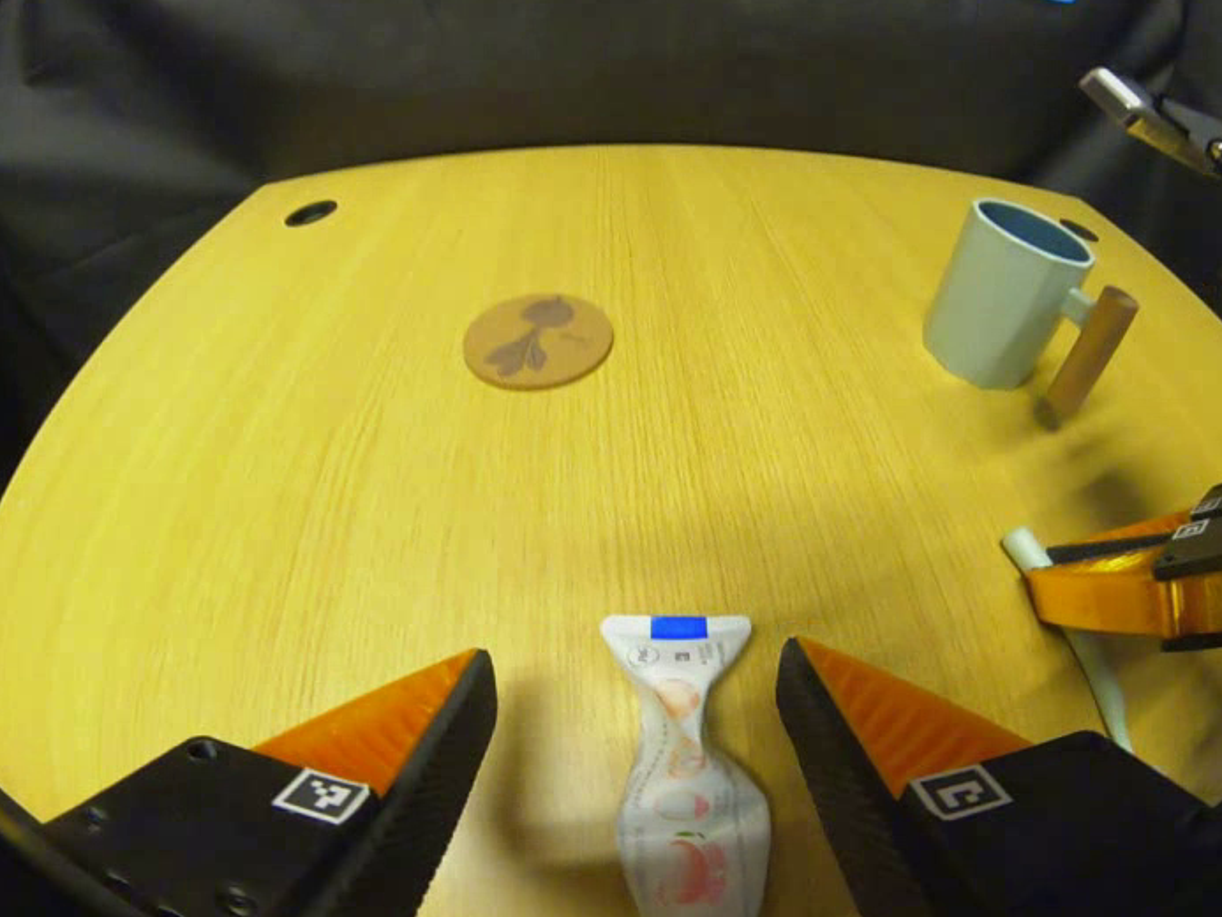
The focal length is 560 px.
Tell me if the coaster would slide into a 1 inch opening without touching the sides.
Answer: No.
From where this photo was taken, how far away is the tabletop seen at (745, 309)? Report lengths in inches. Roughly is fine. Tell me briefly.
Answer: Somewhere near 12 inches.
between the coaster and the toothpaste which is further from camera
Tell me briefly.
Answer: the coaster
